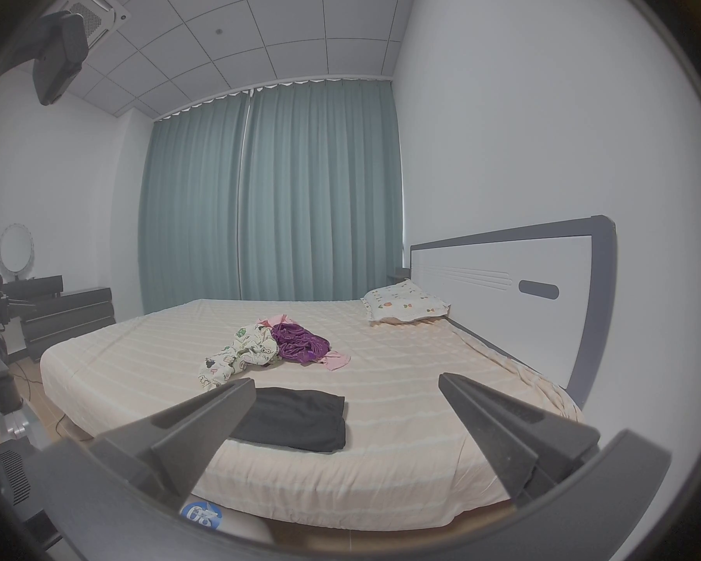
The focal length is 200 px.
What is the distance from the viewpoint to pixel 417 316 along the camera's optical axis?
3.373ft

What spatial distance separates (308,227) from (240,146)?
4.102ft

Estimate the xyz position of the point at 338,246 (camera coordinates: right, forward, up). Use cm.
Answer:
(-12.0, 197.2, 33.7)

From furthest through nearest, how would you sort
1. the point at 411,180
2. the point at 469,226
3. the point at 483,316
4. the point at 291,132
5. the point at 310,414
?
1. the point at 291,132
2. the point at 411,180
3. the point at 469,226
4. the point at 483,316
5. the point at 310,414

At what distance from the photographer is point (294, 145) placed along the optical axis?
5.970ft

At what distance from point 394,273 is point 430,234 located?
76.1 cm

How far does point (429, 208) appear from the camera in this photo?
1313 mm

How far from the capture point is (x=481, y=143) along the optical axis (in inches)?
27.31

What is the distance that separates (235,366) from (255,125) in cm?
243.9

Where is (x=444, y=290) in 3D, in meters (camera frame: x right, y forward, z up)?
(0.532, 1.079, -0.055)

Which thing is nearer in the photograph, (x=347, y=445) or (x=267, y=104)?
(x=347, y=445)

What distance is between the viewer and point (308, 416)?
0.367 meters

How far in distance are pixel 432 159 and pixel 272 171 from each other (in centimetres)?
154.8

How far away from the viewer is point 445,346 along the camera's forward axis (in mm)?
759

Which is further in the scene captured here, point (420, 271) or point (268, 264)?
point (268, 264)

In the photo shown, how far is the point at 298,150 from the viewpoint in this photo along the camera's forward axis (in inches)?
71.99

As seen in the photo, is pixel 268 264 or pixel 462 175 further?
pixel 268 264

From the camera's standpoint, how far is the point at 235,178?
5.988 feet

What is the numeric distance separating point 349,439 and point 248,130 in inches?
106.18

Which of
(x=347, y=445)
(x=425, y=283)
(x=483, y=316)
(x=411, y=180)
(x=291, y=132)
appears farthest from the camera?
(x=291, y=132)

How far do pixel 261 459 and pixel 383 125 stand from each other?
2572 mm

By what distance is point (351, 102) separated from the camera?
178.5 cm

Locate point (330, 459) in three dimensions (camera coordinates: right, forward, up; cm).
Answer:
(-3.2, 28.9, -32.5)
